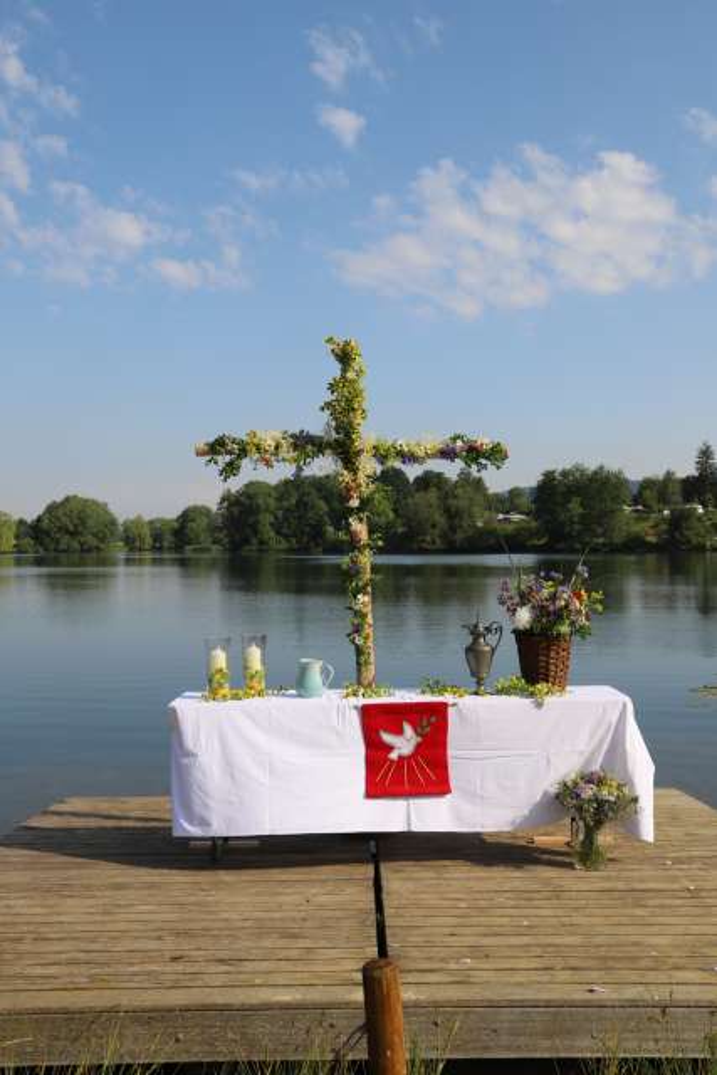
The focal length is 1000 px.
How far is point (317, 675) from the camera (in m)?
6.31
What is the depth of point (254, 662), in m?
6.33
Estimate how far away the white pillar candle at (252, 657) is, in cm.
632.2
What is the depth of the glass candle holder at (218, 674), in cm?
626.2
